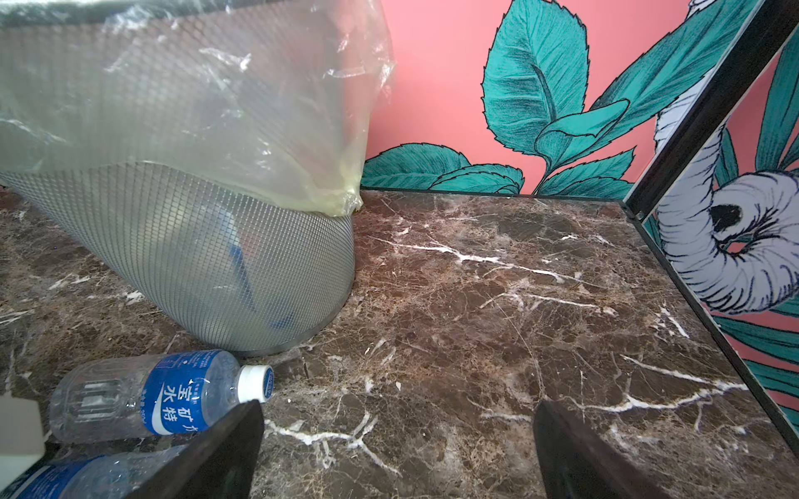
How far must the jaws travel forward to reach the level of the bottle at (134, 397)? Roughly 94 mm ahead of the tips.
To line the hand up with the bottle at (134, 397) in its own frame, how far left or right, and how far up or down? It's 208 mm to the left and 107 mm down.
